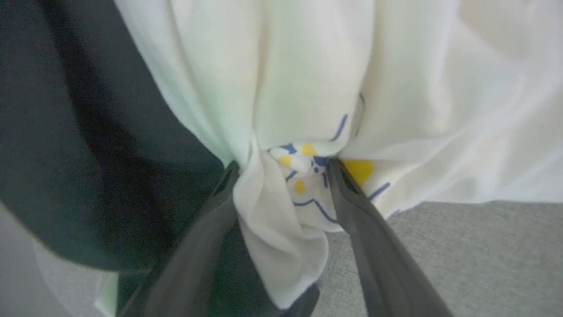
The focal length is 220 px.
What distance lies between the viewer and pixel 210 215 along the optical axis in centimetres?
7.3

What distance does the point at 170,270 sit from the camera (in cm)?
5.7

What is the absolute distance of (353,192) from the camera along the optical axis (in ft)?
0.282
